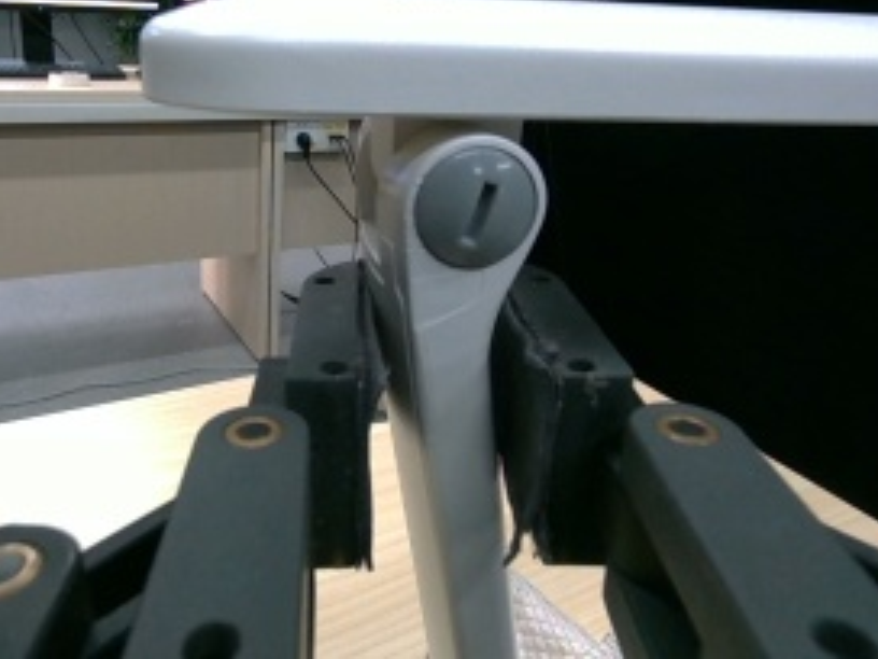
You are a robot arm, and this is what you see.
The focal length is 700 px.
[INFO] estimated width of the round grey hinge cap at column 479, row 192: 0.5 inches
